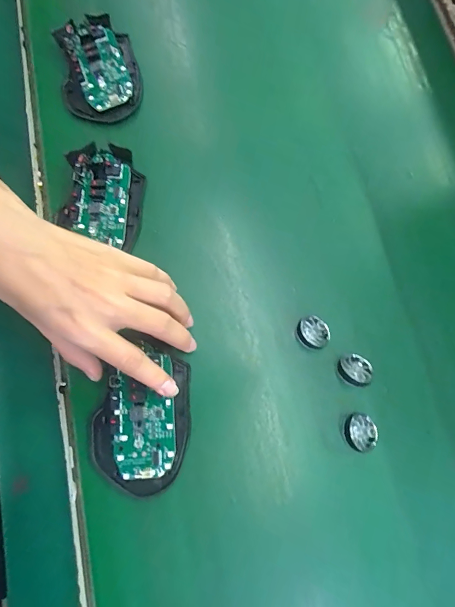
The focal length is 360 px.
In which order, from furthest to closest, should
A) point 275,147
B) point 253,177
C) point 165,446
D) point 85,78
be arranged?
point 253,177 → point 275,147 → point 85,78 → point 165,446

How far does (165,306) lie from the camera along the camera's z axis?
0.825ft

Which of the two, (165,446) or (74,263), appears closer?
(74,263)

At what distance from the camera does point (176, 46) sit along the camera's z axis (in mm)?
1317

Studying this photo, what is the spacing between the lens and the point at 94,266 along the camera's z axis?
235 millimetres

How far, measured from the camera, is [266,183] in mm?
1448

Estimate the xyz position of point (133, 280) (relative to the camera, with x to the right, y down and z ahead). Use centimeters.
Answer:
(-6.3, -1.5, 24.4)

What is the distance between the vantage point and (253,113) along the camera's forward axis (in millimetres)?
1316

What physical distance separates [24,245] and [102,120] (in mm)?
192

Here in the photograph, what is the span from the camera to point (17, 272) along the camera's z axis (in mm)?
219

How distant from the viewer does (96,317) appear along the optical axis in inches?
8.97

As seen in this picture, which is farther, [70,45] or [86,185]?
[70,45]

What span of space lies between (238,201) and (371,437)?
145.8 centimetres

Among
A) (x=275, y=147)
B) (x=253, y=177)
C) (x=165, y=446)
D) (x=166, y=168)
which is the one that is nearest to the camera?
(x=165, y=446)

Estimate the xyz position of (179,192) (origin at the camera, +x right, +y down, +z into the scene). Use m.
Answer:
(-0.224, -0.514, 1.674)

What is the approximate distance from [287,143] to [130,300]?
123.9cm

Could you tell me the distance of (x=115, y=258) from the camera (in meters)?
0.25

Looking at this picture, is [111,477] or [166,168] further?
[166,168]

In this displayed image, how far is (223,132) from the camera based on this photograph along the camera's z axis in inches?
57.82

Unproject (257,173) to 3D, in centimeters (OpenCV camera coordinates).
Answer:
(12.0, -52.5, 146.5)

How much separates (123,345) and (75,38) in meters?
0.33

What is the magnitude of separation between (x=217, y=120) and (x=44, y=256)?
1.41 m

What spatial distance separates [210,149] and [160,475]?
1.52 meters
